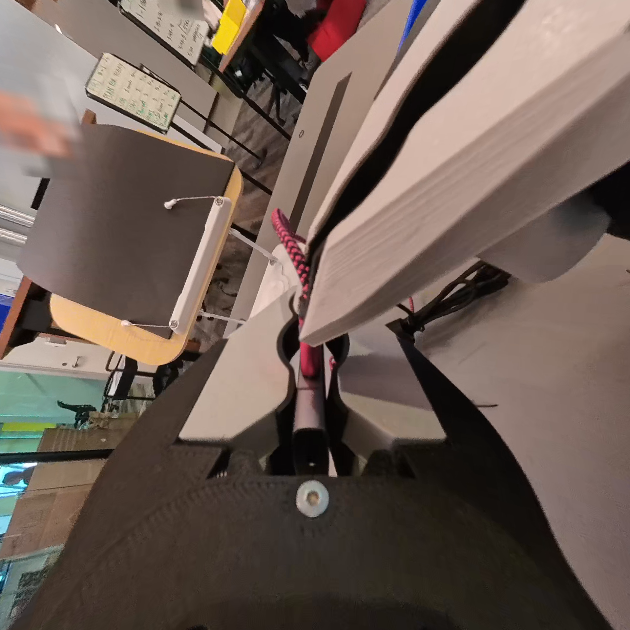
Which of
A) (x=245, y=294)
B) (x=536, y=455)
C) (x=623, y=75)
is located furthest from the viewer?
(x=245, y=294)

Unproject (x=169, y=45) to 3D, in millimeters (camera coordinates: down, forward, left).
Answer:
(-1298, 1271, 701)

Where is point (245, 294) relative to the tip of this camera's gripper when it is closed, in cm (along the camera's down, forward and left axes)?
(-3.4, 50.3, 17.1)

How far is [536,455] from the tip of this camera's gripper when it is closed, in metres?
0.21

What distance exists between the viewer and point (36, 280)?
0.44 metres

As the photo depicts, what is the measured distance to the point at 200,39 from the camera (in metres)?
1.34

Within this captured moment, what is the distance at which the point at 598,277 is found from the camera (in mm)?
199

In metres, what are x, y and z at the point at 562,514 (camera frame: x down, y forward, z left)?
(0.136, 0.180, -0.168)

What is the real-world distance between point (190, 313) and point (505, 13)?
1.350 ft

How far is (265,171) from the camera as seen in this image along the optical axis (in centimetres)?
280.8

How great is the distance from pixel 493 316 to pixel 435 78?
0.23 m

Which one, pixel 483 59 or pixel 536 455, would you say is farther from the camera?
pixel 536 455

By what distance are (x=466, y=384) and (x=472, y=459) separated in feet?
0.71

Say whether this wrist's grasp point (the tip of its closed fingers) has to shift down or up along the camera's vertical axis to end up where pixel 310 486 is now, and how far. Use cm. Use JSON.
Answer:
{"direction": "down", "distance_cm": 4.9}

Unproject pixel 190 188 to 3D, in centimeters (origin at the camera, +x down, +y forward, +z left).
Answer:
(-19.4, 40.5, 19.1)

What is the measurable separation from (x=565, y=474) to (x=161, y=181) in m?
0.57

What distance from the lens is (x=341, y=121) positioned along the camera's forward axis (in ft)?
1.77

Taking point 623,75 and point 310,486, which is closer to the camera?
point 623,75

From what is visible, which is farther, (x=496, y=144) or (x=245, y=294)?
(x=245, y=294)

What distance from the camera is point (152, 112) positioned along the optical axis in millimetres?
1240

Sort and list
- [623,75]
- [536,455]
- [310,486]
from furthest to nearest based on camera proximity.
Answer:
[536,455] → [310,486] → [623,75]

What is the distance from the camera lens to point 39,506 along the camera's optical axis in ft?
7.46

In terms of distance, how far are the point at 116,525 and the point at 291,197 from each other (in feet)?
2.12

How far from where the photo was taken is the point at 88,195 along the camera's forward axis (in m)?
0.43

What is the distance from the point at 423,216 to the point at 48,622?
0.08 meters

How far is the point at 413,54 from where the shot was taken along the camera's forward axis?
6.6cm

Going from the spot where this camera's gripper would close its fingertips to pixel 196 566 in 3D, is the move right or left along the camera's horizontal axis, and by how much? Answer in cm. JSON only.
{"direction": "left", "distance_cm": 1.9}
